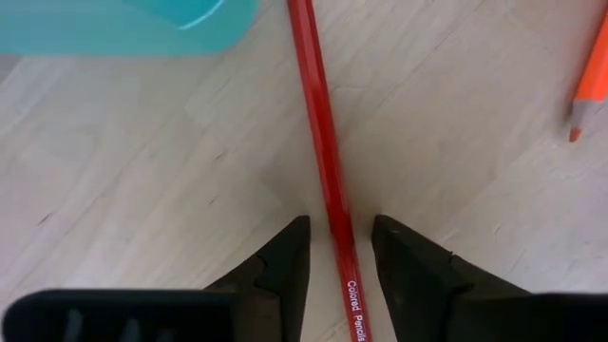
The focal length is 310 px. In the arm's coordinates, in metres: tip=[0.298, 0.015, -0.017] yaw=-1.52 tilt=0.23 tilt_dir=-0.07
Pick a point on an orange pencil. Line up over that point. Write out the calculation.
Orange pencil: at (592, 91)
Spot straight below the gripper: (335, 228)
Offset right in the image ≈ 0.079 m
Offset up in the image ≈ 0.045 m
Image right, in the arm's axes = (cos(yaw), sin(yaw)) = (cos(-1.52), sin(-1.52)) = (0.051, -0.999)
Image up, in the arm's axes = (-sin(yaw), cos(yaw)) = (0.999, 0.051)
Move = offset right * image right + offset up * image up = 0.079 * (0.051, -0.999) + 0.045 * (0.999, 0.051) = (0.049, -0.077) m
Target = tip + move = (0.298, 0.015) + (0.049, -0.077) = (0.347, -0.062) m
Distance to move = sqrt(0.049^2 + (-0.077)^2) = 0.091 m
Lined up before the move (within 0.02 m)? 0.091 >= 0.02, so no
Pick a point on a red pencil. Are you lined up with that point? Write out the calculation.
Red pencil: at (309, 75)
Spot straight below the gripper: (335, 228)
Offset right in the image ≈ -0.008 m
Offset up in the image ≈ 0.050 m
Image right, in the arm's axes = (cos(yaw), sin(yaw)) = (cos(-1.52), sin(-1.52)) = (0.051, -0.999)
Image up, in the arm's axes = (-sin(yaw), cos(yaw)) = (0.999, 0.051)
Move = offset right * image right + offset up * image up = -0.008 * (0.051, -0.999) + 0.050 * (0.999, 0.051) = (0.050, 0.011) m
Target = tip + move = (0.298, 0.015) + (0.050, 0.011) = (0.348, 0.026) m
Distance to move = sqrt(0.050^2 + 0.011^2) = 0.051 m
Lined up (within 0.02 m)? 0.051 >= 0.02, so no
